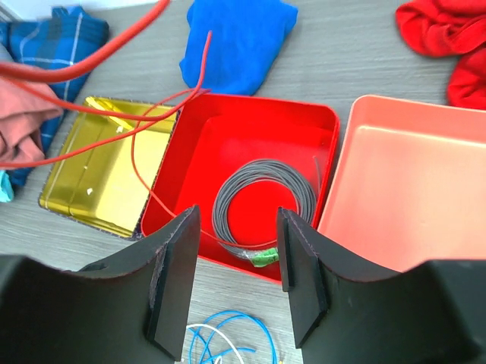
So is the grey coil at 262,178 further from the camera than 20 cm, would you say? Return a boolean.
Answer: true
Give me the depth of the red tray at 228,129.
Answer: ~39.5 cm
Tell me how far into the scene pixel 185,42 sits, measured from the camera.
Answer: ~47.0 cm
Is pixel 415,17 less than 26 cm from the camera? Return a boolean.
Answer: false
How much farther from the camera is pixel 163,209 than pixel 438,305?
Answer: ~32.2 cm
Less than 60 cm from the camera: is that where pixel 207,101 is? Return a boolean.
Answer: true
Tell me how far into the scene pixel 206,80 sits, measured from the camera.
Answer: ~40.1 cm
